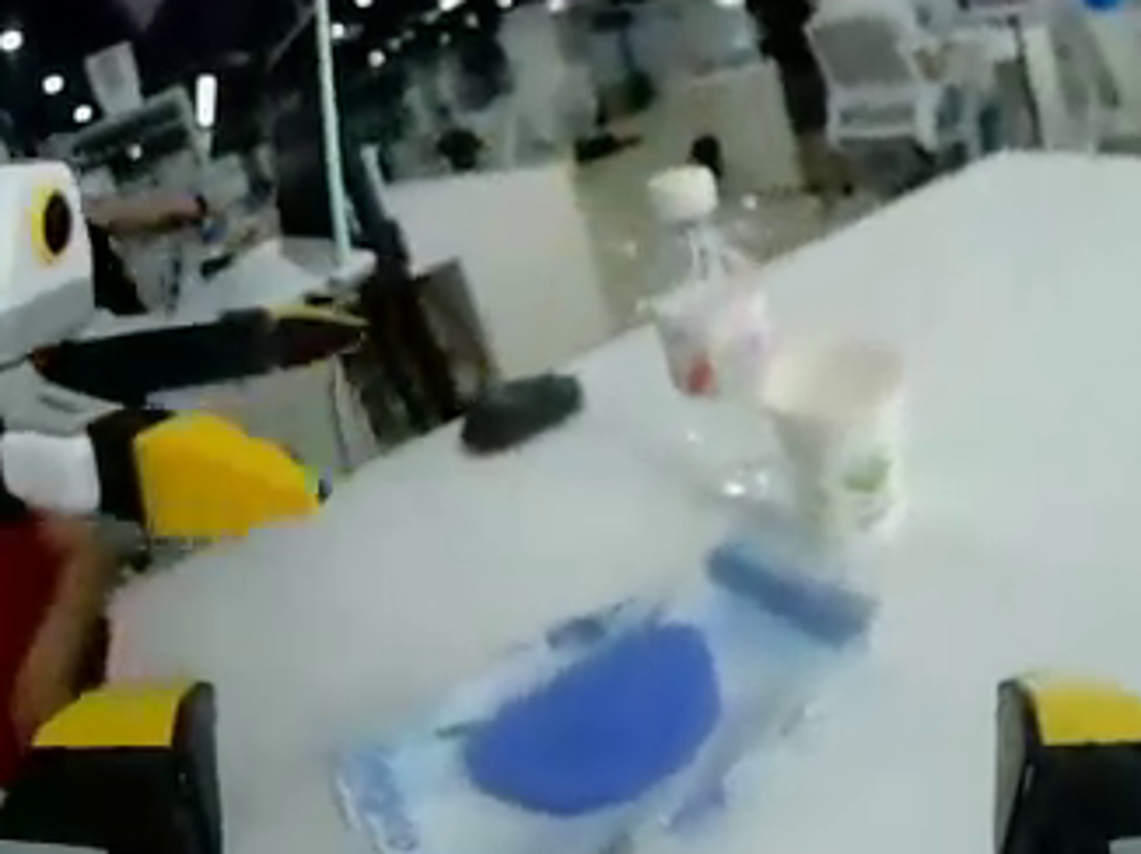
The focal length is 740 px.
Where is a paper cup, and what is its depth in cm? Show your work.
Pixel: (831, 390)
Opposite edges: (831, 344), (831, 540)
Apparent size = 540 - 344 = 196 px
Physical size: about 9.4 cm
Distance from the camera = focal length * physical size / apparent size = 740 * 9.4 / 196 = 35.5 cm
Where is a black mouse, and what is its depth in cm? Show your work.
Pixel: (519, 407)
Opposite edges: (463, 429), (579, 390)
Apparent size = sqrt((579 - 463)^2 + (429 - 390)^2) = 122 px
Physical size: about 9.2 cm
Distance from the camera = focal length * physical size / apparent size = 740 * 9.2 / 122 = 55.8 cm
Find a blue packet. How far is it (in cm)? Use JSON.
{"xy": [603, 733], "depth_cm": 26.1}
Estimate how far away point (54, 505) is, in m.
0.163
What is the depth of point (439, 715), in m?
0.289
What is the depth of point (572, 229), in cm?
210.5
